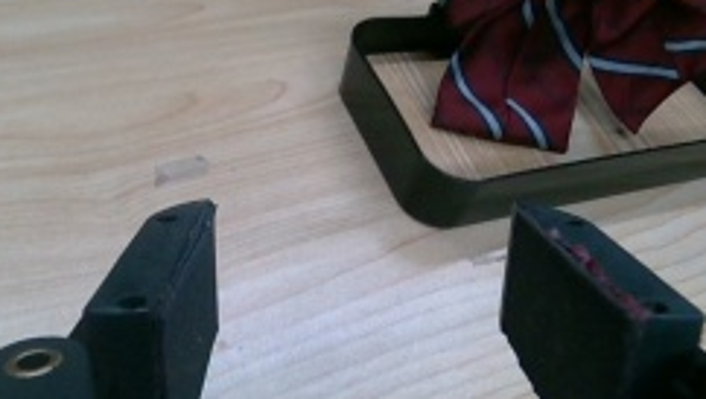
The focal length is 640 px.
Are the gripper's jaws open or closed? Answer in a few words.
Open, with a wide gap
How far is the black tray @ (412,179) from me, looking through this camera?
24.7 cm
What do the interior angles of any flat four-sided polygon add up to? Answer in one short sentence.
They add up to 360 degrees.
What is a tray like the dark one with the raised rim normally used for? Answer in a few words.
Holding or carrying small items
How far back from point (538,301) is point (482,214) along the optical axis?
16.3 cm
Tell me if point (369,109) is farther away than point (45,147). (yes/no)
yes
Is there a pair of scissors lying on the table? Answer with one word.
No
